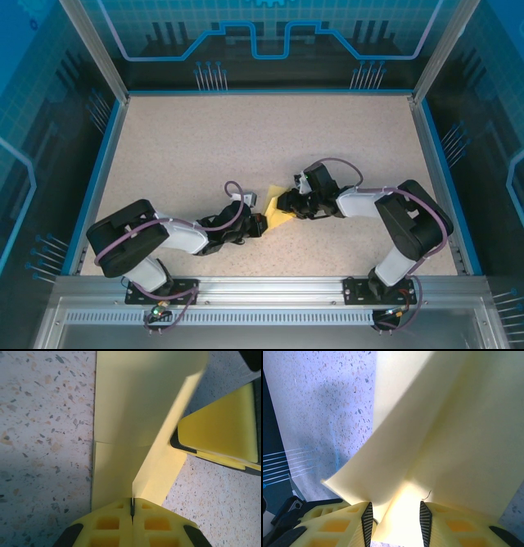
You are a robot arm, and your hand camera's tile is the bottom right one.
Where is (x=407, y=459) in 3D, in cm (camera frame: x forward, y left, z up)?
(10.3, -0.9, -0.6)

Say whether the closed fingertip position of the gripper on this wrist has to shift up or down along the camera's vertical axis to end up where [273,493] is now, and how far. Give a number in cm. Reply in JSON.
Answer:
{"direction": "down", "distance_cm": 12.9}

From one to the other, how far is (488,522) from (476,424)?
4.6 cm

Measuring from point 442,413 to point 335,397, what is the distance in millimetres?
122

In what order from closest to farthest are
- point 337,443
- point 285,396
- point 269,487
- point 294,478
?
point 337,443, point 285,396, point 294,478, point 269,487

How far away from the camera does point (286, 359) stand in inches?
10.39

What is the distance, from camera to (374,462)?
0.116 m

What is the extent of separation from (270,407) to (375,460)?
59.0 centimetres

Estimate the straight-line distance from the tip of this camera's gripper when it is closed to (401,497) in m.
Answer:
0.025

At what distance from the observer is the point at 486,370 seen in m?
0.060

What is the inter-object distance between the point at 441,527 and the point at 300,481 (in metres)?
0.485

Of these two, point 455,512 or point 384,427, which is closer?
point 455,512

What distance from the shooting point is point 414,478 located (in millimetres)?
103

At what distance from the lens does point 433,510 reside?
3.04 inches

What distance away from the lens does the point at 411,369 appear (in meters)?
0.085

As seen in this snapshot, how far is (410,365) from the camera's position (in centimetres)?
8.5

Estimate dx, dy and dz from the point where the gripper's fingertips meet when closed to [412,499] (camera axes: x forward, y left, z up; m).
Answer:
(0.016, -0.011, 0.002)

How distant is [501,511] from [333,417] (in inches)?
6.63

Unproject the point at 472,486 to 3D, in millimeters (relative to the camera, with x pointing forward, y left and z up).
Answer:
(76, -37, -17)

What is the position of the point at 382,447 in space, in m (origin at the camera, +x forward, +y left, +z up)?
(0.112, 0.008, 0.002)

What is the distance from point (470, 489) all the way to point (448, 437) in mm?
28

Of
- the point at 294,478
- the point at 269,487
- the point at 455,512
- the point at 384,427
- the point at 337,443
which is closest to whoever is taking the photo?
the point at 455,512

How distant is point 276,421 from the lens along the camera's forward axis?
546mm

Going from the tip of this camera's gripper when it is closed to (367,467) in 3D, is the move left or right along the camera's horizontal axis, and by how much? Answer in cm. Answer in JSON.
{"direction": "left", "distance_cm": 2.1}

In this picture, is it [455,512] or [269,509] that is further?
[269,509]

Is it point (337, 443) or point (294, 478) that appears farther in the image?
point (294, 478)

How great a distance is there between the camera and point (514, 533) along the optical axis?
6.7cm
